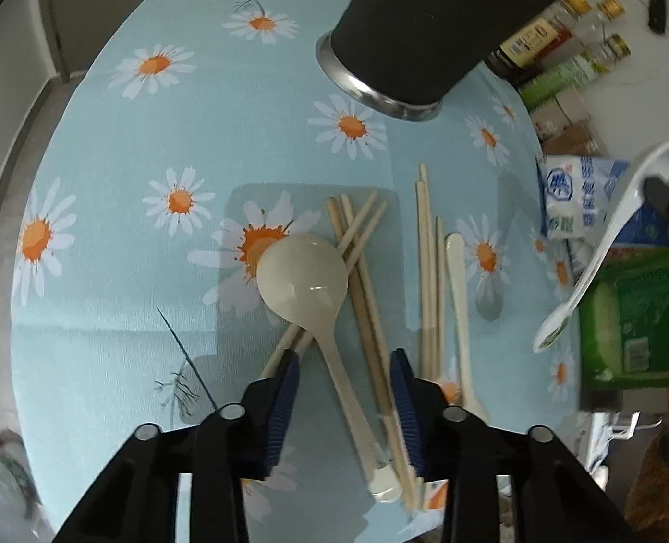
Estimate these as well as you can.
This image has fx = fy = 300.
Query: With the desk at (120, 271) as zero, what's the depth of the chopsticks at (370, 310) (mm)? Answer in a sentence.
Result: Relative to the camera, the chopsticks at (370, 310) is deeper than the desk at (120, 271) by 42 millimeters.
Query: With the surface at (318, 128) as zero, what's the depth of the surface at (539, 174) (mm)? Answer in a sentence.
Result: Relative to the camera, the surface at (539, 174) is deeper than the surface at (318, 128) by 100 millimeters.
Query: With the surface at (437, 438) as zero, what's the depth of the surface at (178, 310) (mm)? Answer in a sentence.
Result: Relative to the camera, the surface at (178, 310) is deeper than the surface at (437, 438) by 52 millimeters.
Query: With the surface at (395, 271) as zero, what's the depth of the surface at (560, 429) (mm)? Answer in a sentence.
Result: Relative to the camera, the surface at (560, 429) is deeper than the surface at (395, 271) by 39 millimeters.
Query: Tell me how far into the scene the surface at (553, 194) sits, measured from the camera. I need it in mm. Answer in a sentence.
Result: In camera coordinates, the surface at (553, 194) has a depth of 245 millimeters.
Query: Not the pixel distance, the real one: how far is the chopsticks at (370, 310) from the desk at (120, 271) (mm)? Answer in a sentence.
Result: The direct distance between the chopsticks at (370, 310) and the desk at (120, 271) works out to 129 millimeters.
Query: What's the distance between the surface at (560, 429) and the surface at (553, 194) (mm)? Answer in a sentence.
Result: A straight line from the surface at (560, 429) to the surface at (553, 194) would be 250 millimeters long.
